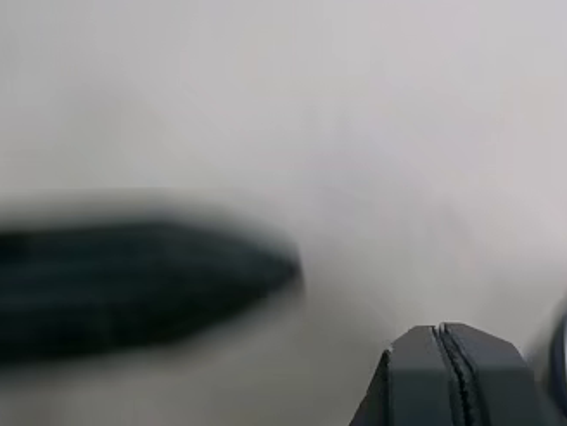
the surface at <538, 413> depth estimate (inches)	2.6
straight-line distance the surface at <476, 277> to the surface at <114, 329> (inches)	4.8
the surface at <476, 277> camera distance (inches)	8.3
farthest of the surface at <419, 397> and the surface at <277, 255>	surface at <277, 255>
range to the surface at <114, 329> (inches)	5.2
